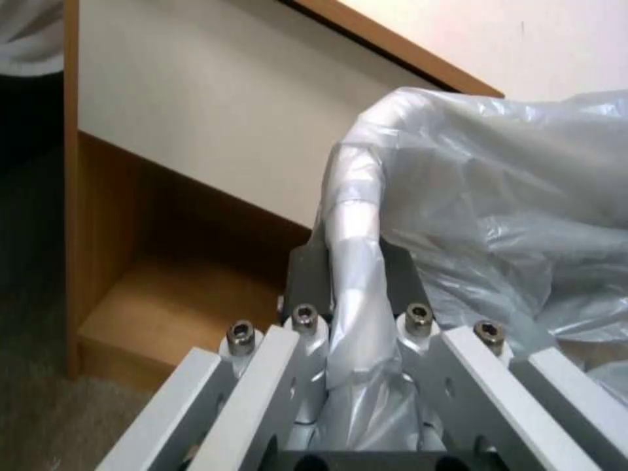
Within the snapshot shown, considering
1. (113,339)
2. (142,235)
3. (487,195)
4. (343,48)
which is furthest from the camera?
(142,235)

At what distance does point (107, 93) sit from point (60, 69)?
0.334 feet

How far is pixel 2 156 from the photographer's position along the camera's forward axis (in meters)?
0.353

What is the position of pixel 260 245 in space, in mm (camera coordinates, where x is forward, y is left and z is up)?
(672, 115, -17)

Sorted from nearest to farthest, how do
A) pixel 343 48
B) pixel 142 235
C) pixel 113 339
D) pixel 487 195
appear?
pixel 487 195 → pixel 343 48 → pixel 113 339 → pixel 142 235

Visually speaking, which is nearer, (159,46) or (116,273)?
(159,46)

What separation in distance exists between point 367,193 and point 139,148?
0.280m

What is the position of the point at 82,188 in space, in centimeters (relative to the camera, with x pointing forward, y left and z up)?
(34.1, 25.0, 3.8)

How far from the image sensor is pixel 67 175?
0.326 m

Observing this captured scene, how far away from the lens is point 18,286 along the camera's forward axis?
0.481 meters

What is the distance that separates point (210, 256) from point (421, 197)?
1.700ft

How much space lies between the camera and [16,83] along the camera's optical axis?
0.303 meters

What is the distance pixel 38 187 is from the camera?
18.47 inches

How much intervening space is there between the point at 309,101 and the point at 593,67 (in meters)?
0.621

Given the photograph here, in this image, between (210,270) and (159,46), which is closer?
(159,46)

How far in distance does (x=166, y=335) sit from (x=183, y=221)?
0.229 meters

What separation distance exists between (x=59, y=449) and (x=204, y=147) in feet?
1.073

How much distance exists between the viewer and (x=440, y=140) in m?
0.124

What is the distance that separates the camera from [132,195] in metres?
0.461

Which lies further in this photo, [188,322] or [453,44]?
[453,44]

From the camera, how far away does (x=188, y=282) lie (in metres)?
0.530

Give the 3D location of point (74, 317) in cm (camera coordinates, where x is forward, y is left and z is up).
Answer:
(39.7, 30.2, -7.8)

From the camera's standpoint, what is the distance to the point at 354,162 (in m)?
0.117
